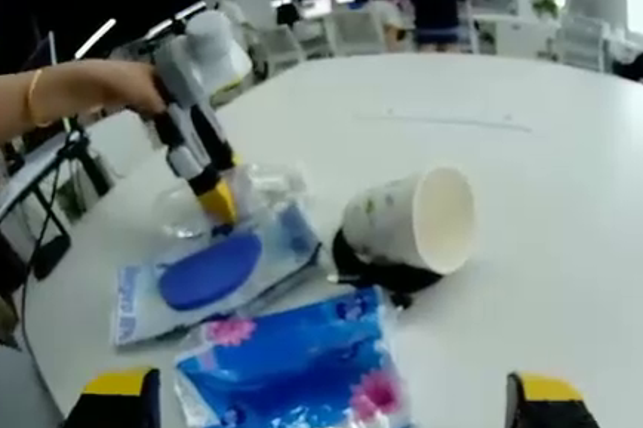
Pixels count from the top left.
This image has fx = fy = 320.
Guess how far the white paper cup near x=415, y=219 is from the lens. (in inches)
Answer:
roughly 6.8 inches
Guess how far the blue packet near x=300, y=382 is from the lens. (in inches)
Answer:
roughly 6.6 inches
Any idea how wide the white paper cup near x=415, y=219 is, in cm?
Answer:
roughly 5.6 centimetres
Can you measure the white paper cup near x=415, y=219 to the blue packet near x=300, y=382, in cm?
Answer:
roughly 11.5 centimetres
